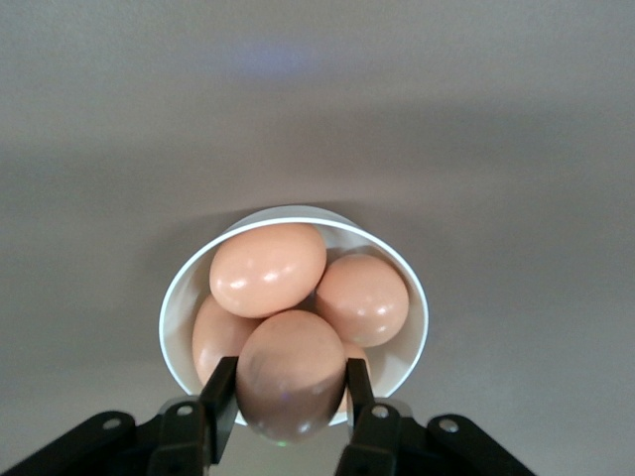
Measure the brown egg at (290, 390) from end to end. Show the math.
True span ≈ 4.7 cm
Edges: (290, 310), (290, 441)
Span in pixels = 441 - 310 = 131 px
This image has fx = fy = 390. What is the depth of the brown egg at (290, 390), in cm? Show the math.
Depth = focal length × true span / span in pixels = 390 × 4.7 / 131 = 14.0 cm
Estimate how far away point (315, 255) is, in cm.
16.2
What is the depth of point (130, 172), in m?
0.175
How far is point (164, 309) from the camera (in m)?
0.157
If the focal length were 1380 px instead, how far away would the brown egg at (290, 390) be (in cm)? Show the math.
Depth = focal length × true span / span in pixels = 1380 × 4.7 / 131 = 49.5 cm
